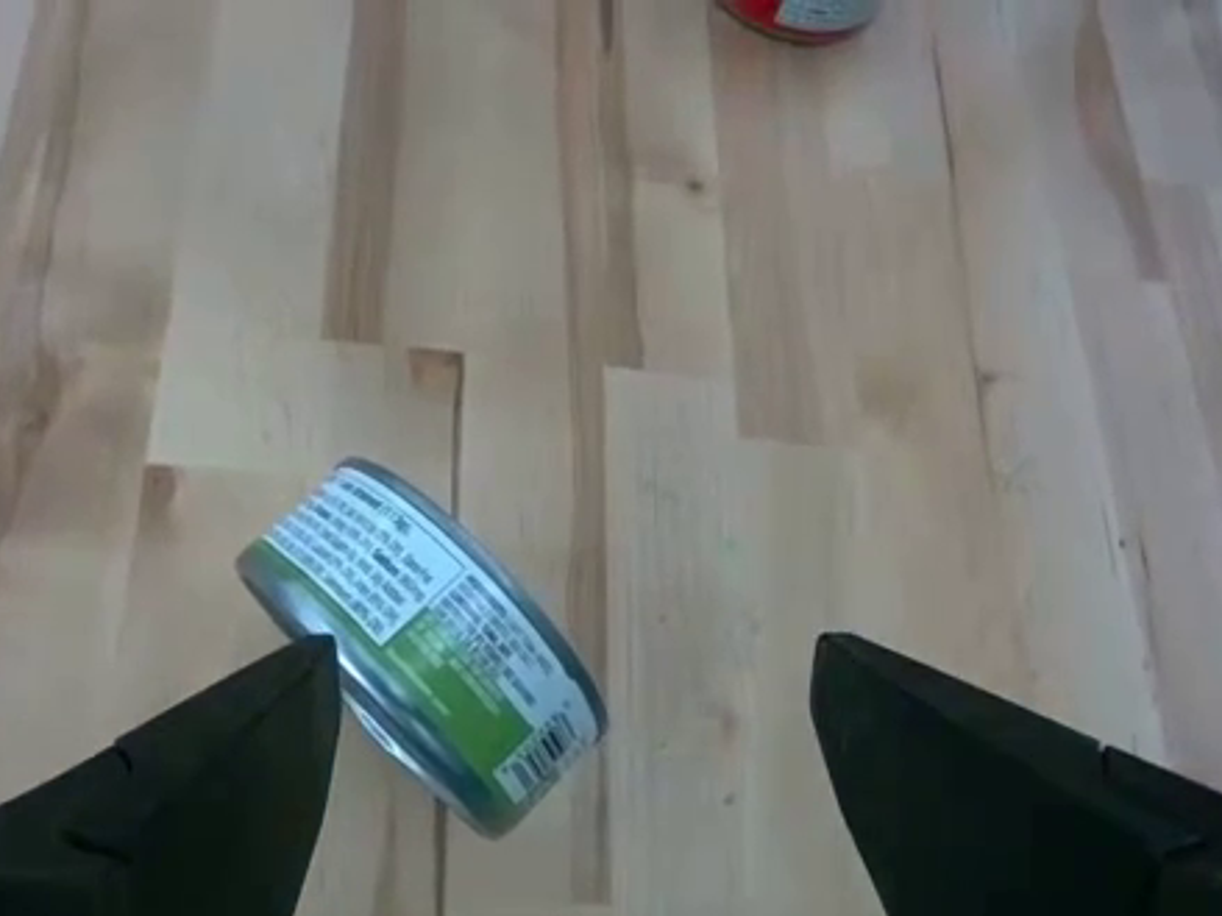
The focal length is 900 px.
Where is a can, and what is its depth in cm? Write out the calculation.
Location: (368, 572)
Opposite edges: (302, 502), (556, 782)
Size in pixels = sqrt((556 - 302)**2 + (782 - 502)**2) = 378 px
Actual size ~ 7.6 cm
Depth = focal length * actual size / size in pixels = 900 * 7.6 / 378 = 18.1 cm
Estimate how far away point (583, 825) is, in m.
0.239
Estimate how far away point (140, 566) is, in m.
0.240
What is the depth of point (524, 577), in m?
0.258
